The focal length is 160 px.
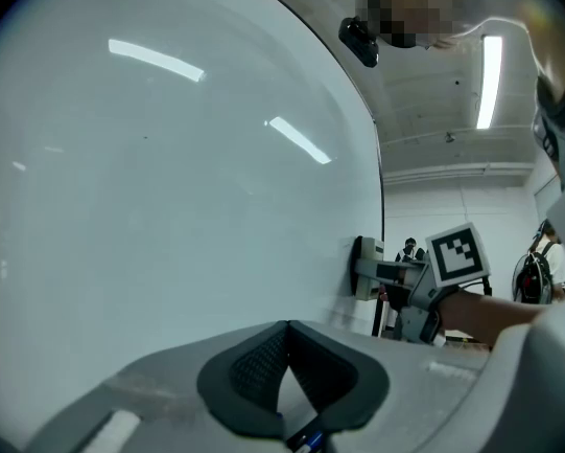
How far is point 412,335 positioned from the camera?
155 millimetres

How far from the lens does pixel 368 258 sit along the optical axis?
24.8 centimetres

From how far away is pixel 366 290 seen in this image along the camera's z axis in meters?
0.238

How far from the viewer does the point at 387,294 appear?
0.230m

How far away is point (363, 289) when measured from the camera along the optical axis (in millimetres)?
240

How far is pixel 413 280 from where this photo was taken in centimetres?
17.6

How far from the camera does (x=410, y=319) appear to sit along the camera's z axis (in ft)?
0.540

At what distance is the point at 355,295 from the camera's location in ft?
0.825
